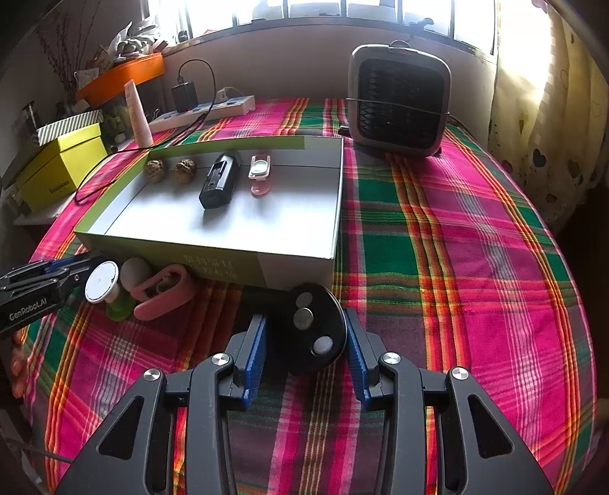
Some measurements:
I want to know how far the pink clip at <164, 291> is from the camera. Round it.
12 cm
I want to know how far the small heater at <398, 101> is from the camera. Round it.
20 cm
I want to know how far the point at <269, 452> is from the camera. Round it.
8 cm
